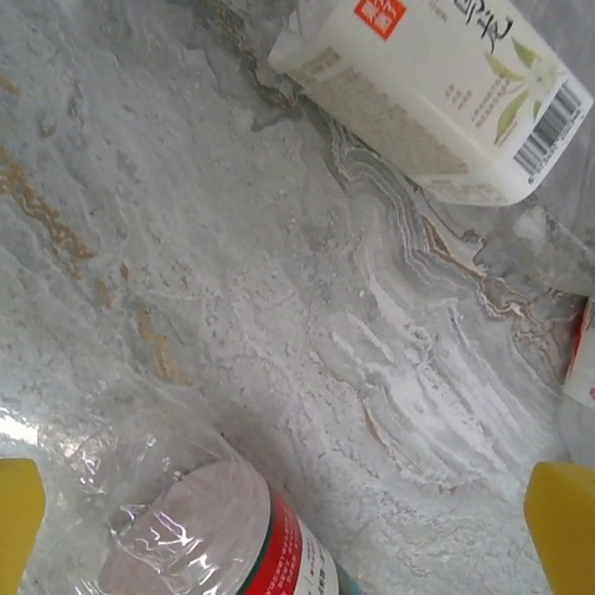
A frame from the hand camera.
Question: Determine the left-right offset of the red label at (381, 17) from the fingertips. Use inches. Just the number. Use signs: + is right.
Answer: 1.0

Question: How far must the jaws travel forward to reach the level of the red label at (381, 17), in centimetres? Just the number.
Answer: 6.5

